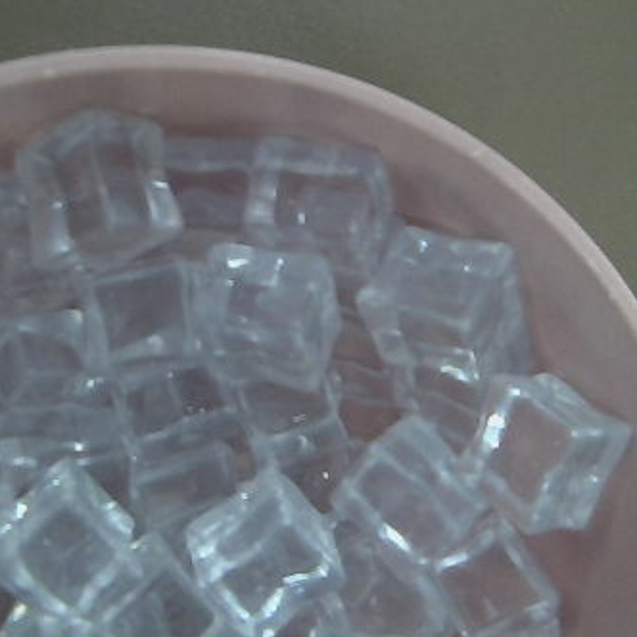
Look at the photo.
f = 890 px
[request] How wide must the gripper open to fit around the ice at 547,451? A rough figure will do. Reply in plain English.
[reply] I'd put it at 0.03 metres.
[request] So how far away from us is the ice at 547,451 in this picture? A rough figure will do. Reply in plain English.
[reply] Looks like 0.18 metres.
